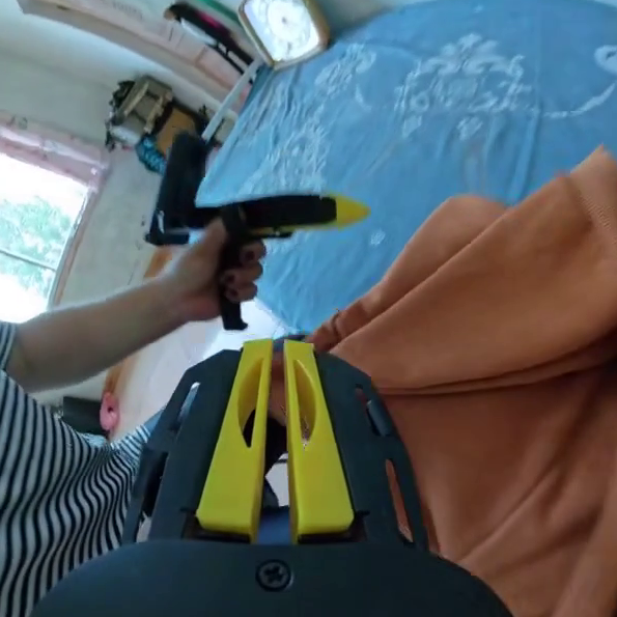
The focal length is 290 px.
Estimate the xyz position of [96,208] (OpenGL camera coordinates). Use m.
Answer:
(-2.688, 1.409, -3.084)

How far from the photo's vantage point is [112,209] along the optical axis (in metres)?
3.216

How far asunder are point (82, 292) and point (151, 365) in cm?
171.9

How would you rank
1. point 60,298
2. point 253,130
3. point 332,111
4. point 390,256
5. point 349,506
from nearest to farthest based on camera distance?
point 349,506, point 390,256, point 332,111, point 253,130, point 60,298

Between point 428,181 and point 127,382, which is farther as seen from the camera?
point 127,382

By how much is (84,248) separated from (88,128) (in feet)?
5.237

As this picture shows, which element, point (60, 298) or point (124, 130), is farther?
point (60, 298)

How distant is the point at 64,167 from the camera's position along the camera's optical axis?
2553 mm

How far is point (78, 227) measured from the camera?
119.91 inches

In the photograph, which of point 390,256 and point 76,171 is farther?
point 76,171

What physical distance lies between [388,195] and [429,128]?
17.5 cm

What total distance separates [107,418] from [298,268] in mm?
4169

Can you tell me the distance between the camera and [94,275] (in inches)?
134.36

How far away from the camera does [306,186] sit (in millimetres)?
700

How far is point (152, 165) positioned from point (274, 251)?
3.118 metres

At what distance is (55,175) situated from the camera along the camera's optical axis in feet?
8.644

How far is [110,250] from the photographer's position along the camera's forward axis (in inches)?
134.74

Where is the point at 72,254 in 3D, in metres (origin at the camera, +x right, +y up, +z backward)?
(-3.179, 0.867, -3.145)

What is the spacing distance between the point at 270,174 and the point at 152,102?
2.468 m

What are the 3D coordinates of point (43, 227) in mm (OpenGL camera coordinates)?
(-3492, 1257, -2837)

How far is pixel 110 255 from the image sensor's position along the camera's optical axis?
11.322 feet

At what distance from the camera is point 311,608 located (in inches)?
1.28

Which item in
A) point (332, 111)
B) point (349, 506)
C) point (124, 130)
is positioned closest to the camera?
point (349, 506)
